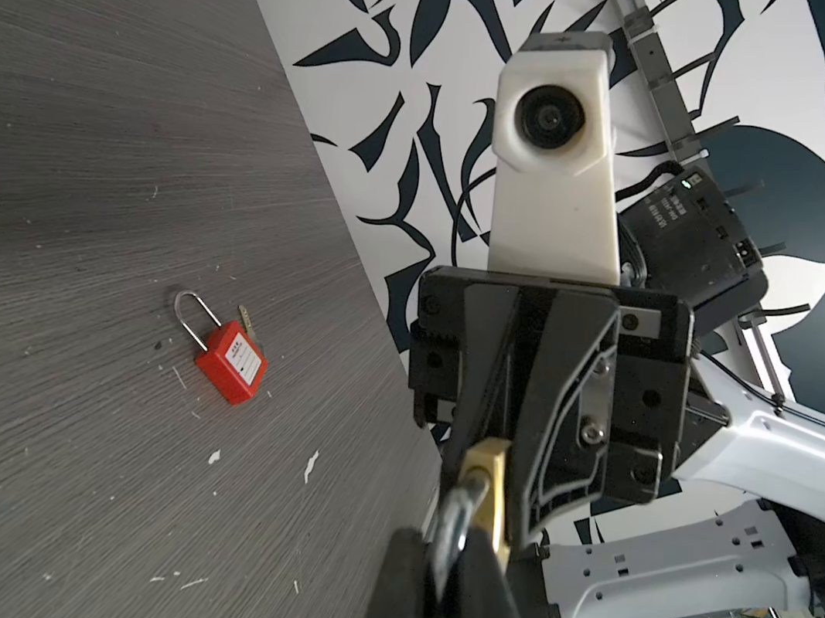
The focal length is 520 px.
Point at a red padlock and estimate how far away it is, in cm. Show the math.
Pixel: (233, 361)
Edge pixels: (196, 358), (242, 326)
Size in the image = sqrt((242 - 196)^2 + (358 - 326)^2) = 56 px
Real size: about 3.9 cm
Distance = focal length * real size / size in the image = 520 * 3.9 / 56 = 36.2 cm
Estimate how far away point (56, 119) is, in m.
0.339
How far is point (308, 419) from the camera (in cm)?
48.0
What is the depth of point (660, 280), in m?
0.245
